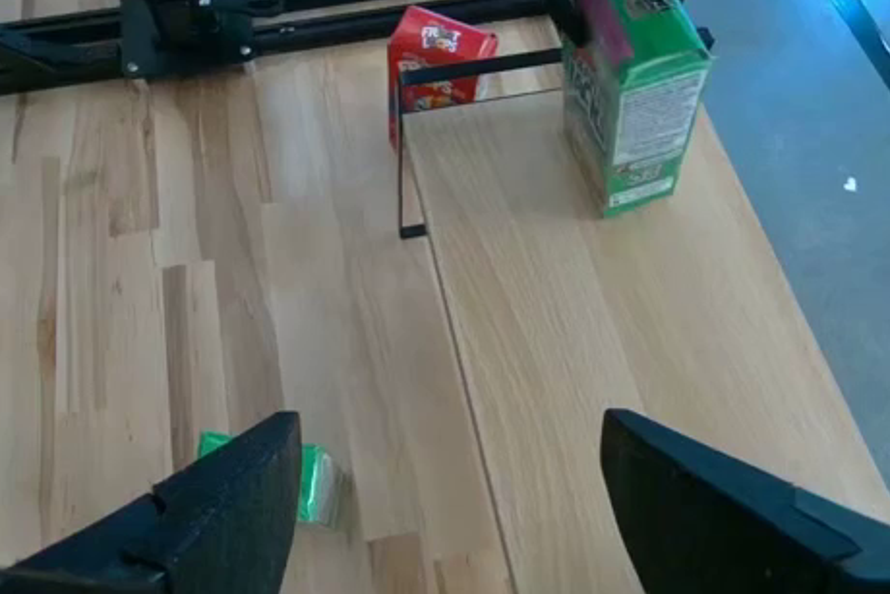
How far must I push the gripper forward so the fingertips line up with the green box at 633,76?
0.204 meters
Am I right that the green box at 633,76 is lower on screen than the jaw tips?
no
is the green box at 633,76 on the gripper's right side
yes
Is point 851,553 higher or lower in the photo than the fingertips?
lower
